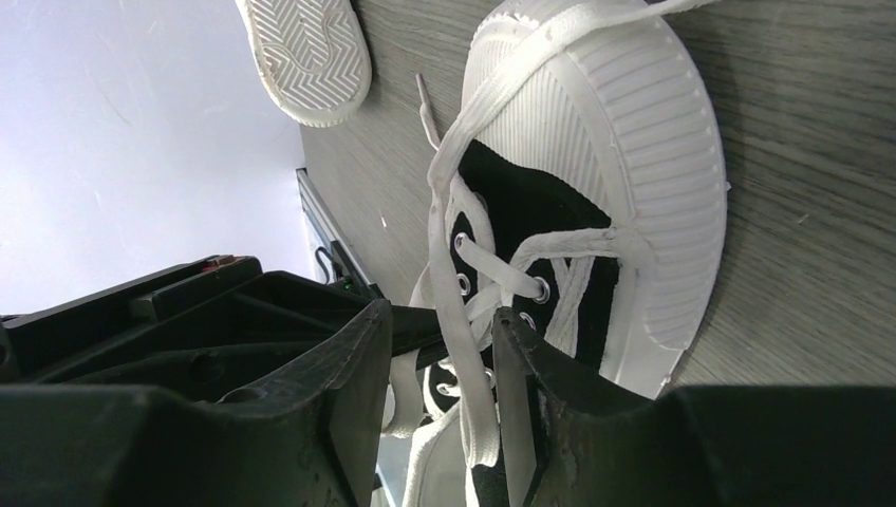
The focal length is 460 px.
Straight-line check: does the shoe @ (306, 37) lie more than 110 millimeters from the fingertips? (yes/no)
yes

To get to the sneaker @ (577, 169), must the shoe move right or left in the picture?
right

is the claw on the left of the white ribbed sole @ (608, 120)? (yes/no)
yes

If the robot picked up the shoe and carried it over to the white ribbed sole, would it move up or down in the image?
down

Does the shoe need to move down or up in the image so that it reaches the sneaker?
down

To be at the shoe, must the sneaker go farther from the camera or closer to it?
farther

